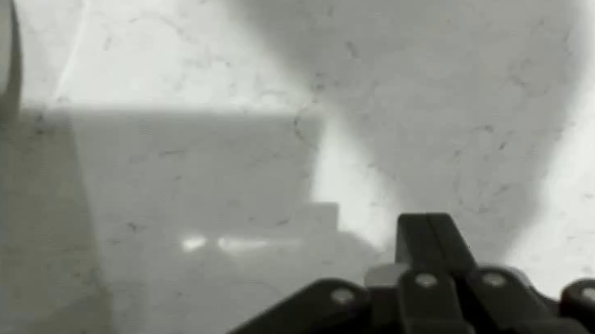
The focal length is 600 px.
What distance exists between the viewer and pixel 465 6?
0.756ft

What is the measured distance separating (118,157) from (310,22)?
0.280 feet

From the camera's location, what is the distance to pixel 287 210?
24.6cm

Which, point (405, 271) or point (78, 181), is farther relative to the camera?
point (78, 181)

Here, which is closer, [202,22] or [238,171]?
[202,22]

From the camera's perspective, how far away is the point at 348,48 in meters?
0.226

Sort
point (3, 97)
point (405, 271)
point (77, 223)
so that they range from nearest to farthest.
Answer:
point (405, 271)
point (3, 97)
point (77, 223)

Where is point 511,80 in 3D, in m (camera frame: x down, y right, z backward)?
(-0.036, 0.088, -0.247)

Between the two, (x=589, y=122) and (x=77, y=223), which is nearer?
(x=77, y=223)

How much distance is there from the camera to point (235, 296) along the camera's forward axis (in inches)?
10.06

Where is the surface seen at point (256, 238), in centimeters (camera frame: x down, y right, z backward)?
(3.0, -1.7, -24.8)

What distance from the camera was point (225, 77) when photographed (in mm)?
220

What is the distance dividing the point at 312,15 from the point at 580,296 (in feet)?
0.455

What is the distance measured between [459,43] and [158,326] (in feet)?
0.556

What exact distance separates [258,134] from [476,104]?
92mm

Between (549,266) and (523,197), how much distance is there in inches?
1.79

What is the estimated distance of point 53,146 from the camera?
8.46 inches

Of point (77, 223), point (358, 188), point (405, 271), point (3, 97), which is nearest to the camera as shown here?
point (405, 271)

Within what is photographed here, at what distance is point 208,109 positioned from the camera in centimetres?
22.3

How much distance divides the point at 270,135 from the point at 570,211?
15.1 cm

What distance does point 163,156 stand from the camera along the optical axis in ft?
0.740

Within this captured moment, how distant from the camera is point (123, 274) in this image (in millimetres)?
240

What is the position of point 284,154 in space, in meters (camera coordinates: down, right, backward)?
(-0.005, -0.005, -0.236)
